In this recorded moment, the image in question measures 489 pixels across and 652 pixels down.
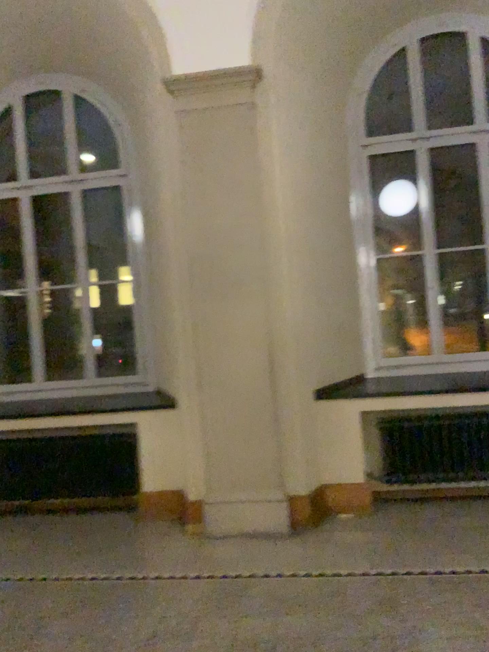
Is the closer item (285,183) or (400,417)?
(285,183)

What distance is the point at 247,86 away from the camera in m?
3.95

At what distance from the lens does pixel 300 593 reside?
2.95 metres

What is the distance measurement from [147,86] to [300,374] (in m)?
2.52

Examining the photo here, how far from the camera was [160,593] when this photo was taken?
10.0 ft

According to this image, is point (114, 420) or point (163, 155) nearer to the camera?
point (163, 155)

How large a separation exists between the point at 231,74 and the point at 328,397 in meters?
2.51

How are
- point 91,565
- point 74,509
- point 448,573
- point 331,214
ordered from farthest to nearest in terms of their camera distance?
point 331,214 > point 74,509 > point 91,565 > point 448,573

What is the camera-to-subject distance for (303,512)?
3.91 metres

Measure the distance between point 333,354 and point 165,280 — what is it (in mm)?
1571

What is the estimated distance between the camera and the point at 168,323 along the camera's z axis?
4.13m

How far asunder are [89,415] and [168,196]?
1.89 meters

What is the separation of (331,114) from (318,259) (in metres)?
1.40

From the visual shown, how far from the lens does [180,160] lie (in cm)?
396

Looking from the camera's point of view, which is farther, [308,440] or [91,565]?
[308,440]

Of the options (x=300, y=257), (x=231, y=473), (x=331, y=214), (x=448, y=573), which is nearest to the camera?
(x=448, y=573)

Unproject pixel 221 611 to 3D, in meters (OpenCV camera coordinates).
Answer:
(-0.11, 1.51, 2.82)

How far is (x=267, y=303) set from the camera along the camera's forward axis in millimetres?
3904

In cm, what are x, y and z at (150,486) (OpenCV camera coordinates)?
(-76, 136, 444)

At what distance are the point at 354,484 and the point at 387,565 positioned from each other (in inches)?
40.2

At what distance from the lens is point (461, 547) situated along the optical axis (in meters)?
3.35

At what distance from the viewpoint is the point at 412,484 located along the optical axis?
14.0 ft

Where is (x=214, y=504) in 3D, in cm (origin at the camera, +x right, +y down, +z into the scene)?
(-21, 133, 390)
